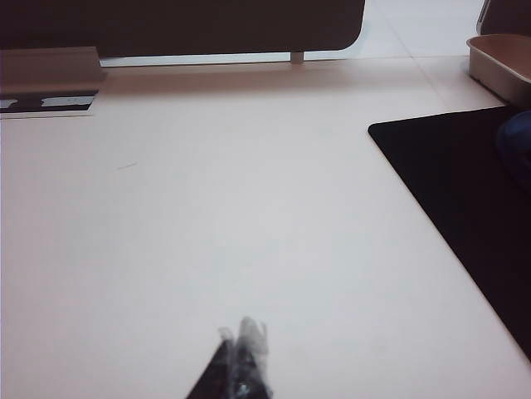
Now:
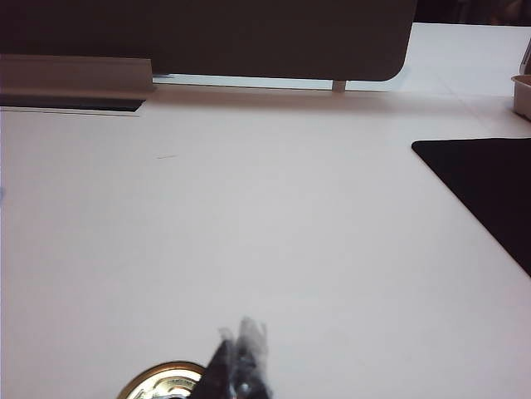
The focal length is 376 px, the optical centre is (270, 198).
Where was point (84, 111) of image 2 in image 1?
[34, 113]
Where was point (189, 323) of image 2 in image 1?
[166, 357]
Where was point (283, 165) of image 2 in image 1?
[244, 166]
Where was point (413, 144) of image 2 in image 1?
[370, 127]
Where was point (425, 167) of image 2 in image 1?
[380, 155]
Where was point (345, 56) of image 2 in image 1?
[301, 27]
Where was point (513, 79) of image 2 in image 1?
[468, 43]
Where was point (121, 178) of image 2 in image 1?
[83, 197]
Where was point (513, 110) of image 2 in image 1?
[469, 74]
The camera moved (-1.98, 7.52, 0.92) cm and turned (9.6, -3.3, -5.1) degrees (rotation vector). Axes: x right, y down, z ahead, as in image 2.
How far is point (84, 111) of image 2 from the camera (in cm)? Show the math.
Match in image 1: (34, 113)
Lens distortion: small
Without the rotation = (34, 113) rotated by (-9.6, 3.3, 5.1) degrees = (74, 161)
Disparity in y = 161 - 111 = 50 px
Pixels from centre = 161 - 198 = -37 px
Depth = (focal length · move down - pixels from centre · move ahead) / disparity = (376 · 7.52 - (-37) · 0.92) / 50 = (2827.52 - (-34.04)) / 50 = 2861.56 / 50 = 57.2 cm
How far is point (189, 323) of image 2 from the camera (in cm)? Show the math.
Match in image 1: (166, 357)
Lens distortion: small
Without the rotation = (166, 357) rotated by (-9.6, 3.3, 5.1) degrees = (163, 424)
Disparity in y = 424 - 323 = 101 px
Pixels from centre = 424 - 198 = 226 px
Depth = (focal length · move down - pixels from centre · move ahead) / disparity = (376 · 7.52 - 226 · 0.92) / 101 = (2827.52 - 207.92) / 101 = 2619.6 / 101 = 25.9 cm
